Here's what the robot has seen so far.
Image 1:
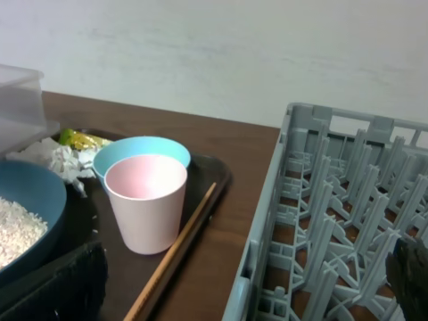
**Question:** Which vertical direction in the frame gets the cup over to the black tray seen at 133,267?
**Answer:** Down

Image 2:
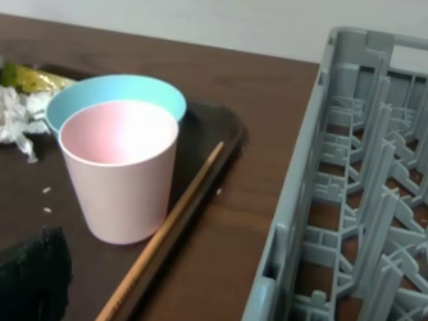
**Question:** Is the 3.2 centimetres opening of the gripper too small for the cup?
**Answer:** Yes

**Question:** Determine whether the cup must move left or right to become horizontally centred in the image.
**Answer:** Right

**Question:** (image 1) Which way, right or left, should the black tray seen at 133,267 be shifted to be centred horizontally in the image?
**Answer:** Right

